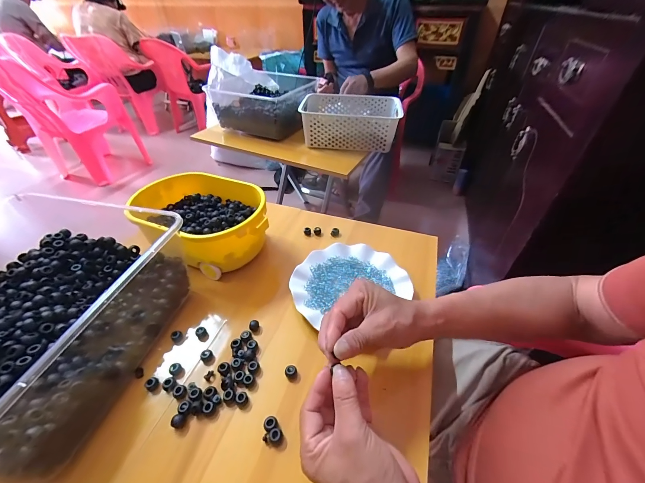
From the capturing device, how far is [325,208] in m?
1.543

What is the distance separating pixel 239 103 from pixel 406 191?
40.23 inches

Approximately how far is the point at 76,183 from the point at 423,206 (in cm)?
216.5

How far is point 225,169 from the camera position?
1.929 metres

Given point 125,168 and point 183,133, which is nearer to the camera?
point 125,168

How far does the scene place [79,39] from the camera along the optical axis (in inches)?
72.45

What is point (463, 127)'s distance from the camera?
1.443 metres

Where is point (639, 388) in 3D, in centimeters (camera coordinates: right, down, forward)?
(23.3, 10.8, 20.5)

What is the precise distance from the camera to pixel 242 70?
5.018 feet

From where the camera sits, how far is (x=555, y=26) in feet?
2.572

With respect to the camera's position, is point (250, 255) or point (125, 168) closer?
point (250, 255)

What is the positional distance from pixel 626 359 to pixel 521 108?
1.092 metres

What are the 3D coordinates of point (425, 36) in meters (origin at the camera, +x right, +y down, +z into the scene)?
(0.580, -1.156, 1.574)

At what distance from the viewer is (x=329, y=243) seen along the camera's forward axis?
0.576 metres

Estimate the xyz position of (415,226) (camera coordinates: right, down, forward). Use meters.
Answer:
(0.515, -0.081, 1.545)

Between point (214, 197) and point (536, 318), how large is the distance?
1.805 feet

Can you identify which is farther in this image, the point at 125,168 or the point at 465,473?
the point at 125,168

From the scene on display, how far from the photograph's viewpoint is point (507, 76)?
1.154 meters

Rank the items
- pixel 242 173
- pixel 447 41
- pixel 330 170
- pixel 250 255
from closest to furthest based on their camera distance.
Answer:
pixel 250 255
pixel 330 170
pixel 447 41
pixel 242 173

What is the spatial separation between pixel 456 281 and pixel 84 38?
266.2 centimetres

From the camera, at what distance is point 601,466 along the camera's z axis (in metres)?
0.202

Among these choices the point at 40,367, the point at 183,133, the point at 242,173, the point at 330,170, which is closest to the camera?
the point at 40,367

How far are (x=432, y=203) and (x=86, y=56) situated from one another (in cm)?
253.0
